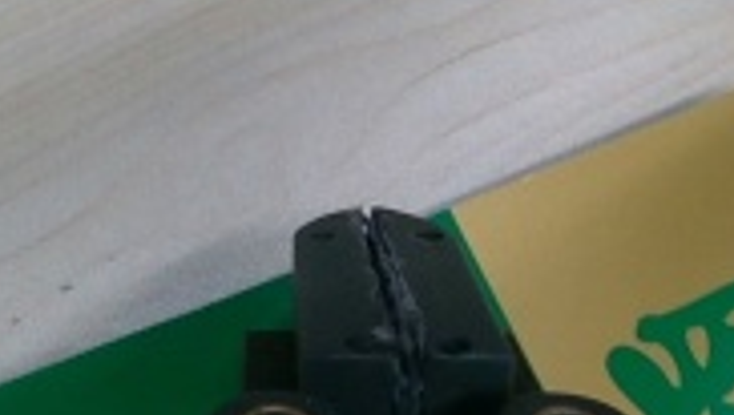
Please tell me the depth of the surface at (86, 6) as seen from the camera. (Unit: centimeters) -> I'd estimate 13.6 centimeters.
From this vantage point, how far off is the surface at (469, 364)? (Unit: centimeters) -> About 7.8 centimeters.
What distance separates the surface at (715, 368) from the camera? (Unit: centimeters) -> Maybe 12.3 centimeters.
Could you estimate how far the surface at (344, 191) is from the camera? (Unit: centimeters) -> Around 12.8 centimeters.
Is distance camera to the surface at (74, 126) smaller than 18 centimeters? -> Yes
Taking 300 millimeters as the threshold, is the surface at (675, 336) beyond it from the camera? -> No
